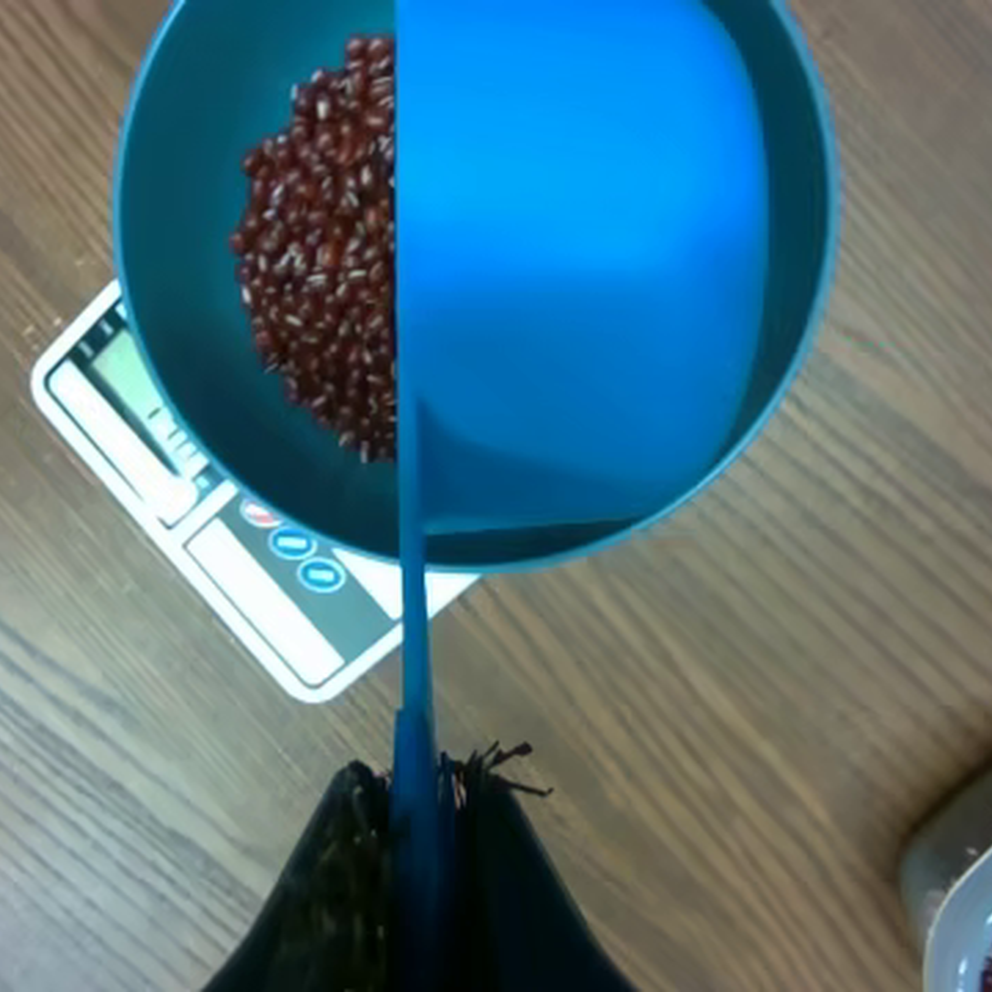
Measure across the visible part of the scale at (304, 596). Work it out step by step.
Real size ≈ 15.3 cm
Opposite edges: (56, 340), (373, 662)
Size in the image = √((373 − 56)² + (662 − 340)²) = 452 px
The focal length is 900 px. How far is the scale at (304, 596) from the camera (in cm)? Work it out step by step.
Distance = focal length × real size / size in the image = 900 × 15.3 / 452 = 30.5 cm
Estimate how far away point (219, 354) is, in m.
0.239
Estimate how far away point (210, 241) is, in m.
0.241
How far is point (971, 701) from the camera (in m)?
0.307
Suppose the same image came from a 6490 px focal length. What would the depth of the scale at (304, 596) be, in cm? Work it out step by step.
Distance = focal length × real size / size in the image = 6490 × 15.3 / 452 = 219.7 cm
